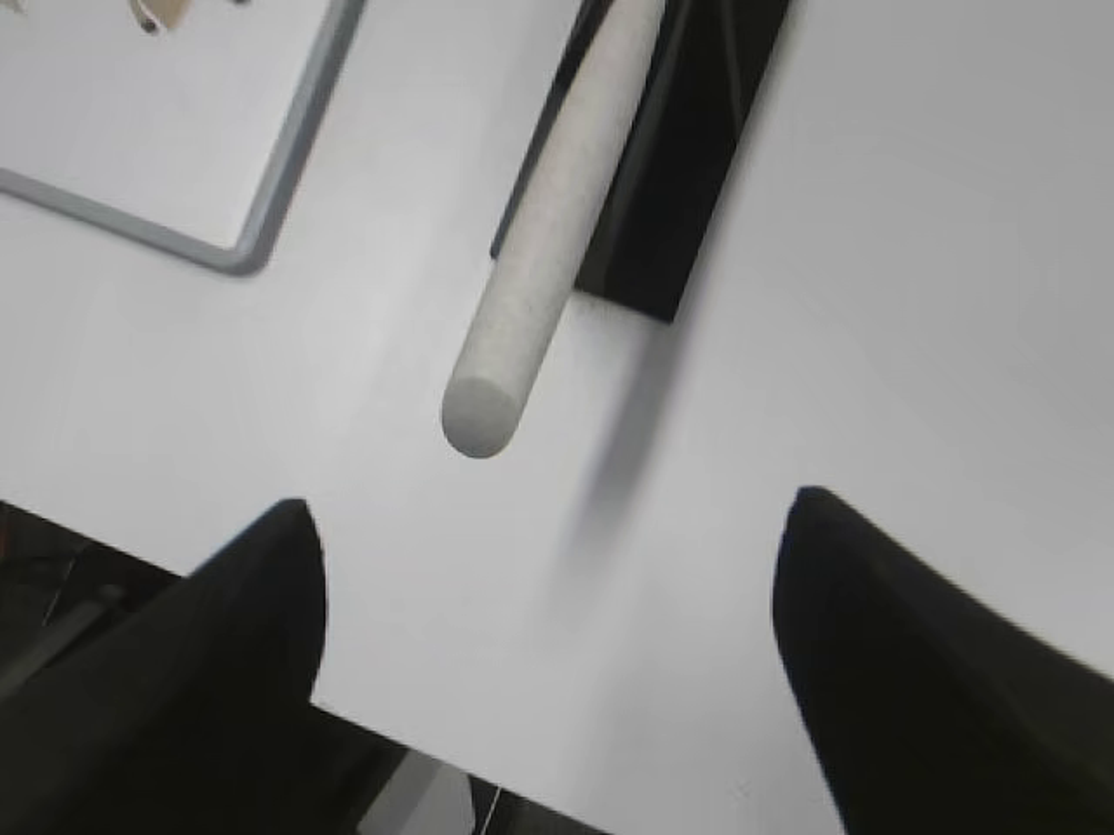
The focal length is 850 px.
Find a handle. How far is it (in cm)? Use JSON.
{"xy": [547, 242], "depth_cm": 19.2}
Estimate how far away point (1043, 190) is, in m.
0.34
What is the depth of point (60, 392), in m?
0.35
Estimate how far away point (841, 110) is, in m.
0.35
